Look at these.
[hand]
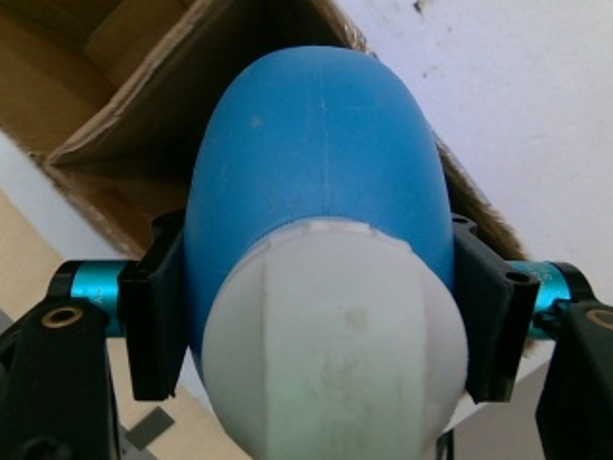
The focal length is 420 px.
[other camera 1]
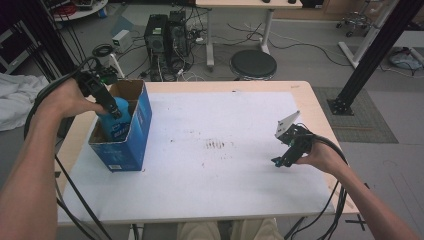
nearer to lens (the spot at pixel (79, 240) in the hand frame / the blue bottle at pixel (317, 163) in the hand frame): the blue bottle at pixel (317, 163) in the hand frame
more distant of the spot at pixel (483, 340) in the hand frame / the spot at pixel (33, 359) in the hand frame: the spot at pixel (483, 340) in the hand frame
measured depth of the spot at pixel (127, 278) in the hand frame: 7.3 cm
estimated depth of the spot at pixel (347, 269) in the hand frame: 6.1 cm
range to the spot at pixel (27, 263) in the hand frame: 31.6 cm
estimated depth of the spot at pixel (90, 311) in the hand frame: 6.8 cm
